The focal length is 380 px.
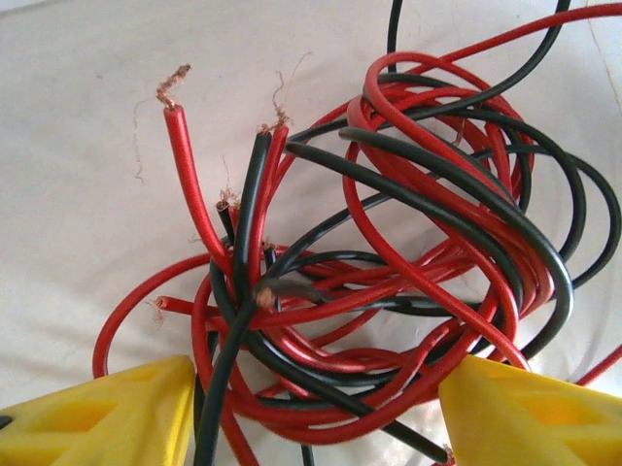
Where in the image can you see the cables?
(389,243)

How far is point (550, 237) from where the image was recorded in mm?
155

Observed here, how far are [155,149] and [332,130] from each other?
0.063m

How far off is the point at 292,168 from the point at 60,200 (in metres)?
0.075

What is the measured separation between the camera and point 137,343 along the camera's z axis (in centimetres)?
11.4

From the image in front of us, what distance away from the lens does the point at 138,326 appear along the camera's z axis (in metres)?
0.115

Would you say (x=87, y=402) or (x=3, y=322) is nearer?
(x=87, y=402)

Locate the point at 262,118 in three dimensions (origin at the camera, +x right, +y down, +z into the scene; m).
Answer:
(-0.018, -0.042, 0.140)

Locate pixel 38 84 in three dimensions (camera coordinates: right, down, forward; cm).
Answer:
(-9.0, -4.9, 12.5)

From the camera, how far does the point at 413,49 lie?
0.531 ft

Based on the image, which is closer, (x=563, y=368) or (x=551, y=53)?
(x=563, y=368)

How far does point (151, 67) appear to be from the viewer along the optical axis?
135 millimetres

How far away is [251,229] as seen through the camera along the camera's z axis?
0.275 feet

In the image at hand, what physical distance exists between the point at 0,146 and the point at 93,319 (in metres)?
0.063

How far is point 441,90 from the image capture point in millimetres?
130

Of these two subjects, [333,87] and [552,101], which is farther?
[552,101]

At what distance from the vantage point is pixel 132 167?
0.412ft

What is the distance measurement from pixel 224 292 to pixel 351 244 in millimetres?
60
